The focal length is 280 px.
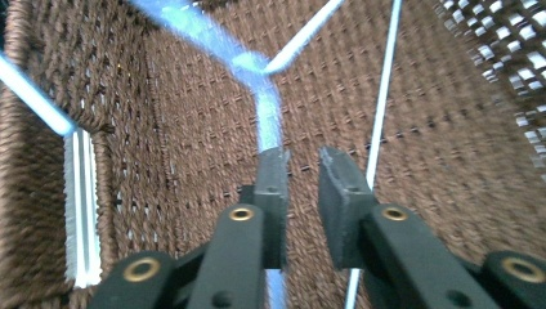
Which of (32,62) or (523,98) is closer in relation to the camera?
(32,62)

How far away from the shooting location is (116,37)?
0.204 m

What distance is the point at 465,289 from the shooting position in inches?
1.86

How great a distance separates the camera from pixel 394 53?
0.714 feet

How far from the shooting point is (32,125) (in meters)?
0.123

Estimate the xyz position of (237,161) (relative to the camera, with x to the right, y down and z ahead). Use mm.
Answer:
(-25, 6, 208)

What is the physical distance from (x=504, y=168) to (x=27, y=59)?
0.270 meters

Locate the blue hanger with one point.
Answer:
(267, 108)

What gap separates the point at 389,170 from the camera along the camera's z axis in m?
0.191

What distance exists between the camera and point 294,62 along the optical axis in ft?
0.754

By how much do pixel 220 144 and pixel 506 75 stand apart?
0.206 meters

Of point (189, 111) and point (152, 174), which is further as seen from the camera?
point (189, 111)

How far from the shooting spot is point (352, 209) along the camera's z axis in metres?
0.075

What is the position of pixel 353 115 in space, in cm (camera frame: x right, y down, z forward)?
(6.1, -2.9, 20.7)

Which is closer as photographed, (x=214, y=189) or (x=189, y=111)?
(x=214, y=189)

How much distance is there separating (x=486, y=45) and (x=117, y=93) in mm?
257

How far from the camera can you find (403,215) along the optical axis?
0.223ft

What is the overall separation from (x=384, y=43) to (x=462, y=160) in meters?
0.107
